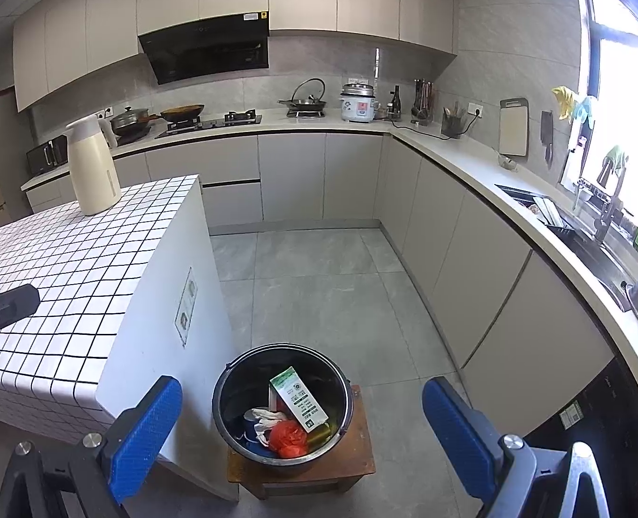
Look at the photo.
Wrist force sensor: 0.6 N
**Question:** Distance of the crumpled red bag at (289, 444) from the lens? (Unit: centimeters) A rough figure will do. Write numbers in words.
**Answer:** Forty-five centimetres.

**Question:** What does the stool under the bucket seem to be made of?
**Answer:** It seems to be made of brown wood.

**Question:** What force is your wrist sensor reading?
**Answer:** 0.6 N.

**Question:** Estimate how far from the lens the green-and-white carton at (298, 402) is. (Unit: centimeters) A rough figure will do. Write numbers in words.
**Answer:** Forty-nine centimetres.

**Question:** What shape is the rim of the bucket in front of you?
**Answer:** Round.

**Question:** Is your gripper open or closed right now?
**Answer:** It's open.

